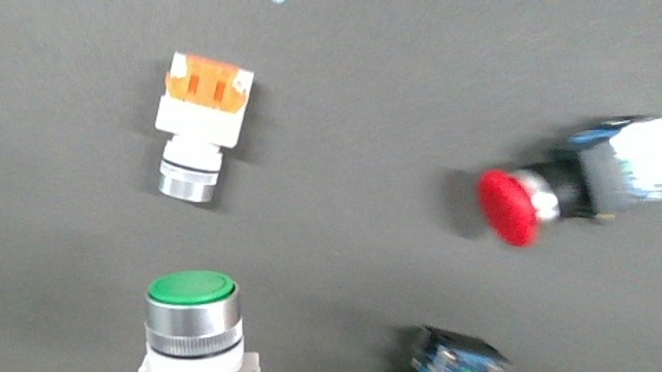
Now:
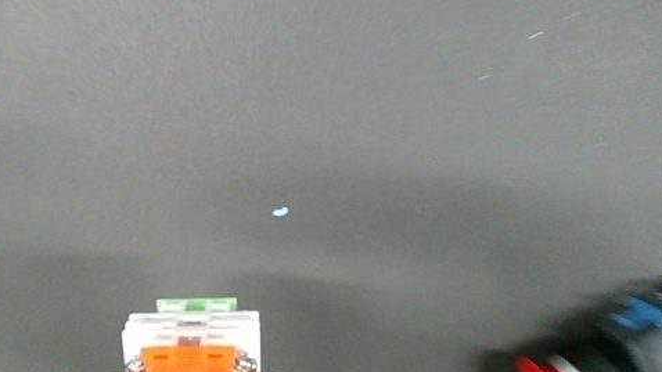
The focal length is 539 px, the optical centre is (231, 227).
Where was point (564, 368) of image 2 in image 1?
[524, 179]
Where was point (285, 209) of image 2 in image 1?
out of view
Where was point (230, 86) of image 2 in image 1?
out of view
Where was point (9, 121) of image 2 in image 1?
out of view
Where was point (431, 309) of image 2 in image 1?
[406, 121]
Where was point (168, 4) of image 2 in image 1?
out of view
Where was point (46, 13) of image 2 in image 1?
out of view
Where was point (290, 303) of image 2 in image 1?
[274, 94]
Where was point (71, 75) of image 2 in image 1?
out of view
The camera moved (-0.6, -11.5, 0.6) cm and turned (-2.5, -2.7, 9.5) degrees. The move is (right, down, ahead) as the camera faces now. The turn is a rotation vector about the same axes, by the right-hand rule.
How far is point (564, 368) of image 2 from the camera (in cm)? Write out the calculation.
Match in image 1: (524, 179)
Lens distortion: small
With the camera's turn undone = (524, 179) rotated by (2.5, 2.7, -9.5) degrees = (545, 102)
Disparity in y = 102 - 368 = -266 px
Pixels from centre = 102 - 227 = -125 px
Depth = (focal length · move down - pixels from centre · move ahead) / disparity = (539 · (-11.5) - (-125) · 0.6) / (-266) = (-6198.5 - (-75)) / (-266) = -6123.5 / (-266) = 23.0 cm
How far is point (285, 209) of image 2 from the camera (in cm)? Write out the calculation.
Match in image 1: out of view, so can't triangulate
Depth ≈ 23.7 cm
